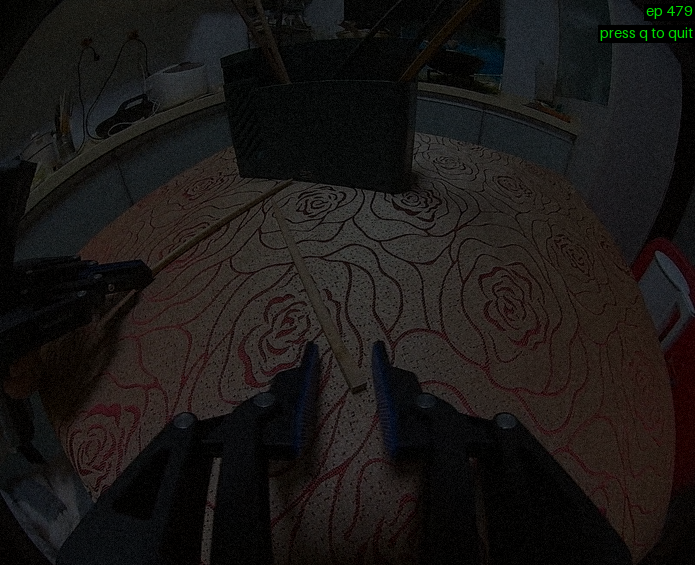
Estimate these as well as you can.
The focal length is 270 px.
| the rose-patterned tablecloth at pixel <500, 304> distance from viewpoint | 6.0 in |
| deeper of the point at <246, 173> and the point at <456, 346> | the point at <246, 173> |
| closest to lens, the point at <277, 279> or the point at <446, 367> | the point at <446, 367> |
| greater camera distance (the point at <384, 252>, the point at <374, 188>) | the point at <374, 188> |
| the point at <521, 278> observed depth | 6.7 in |
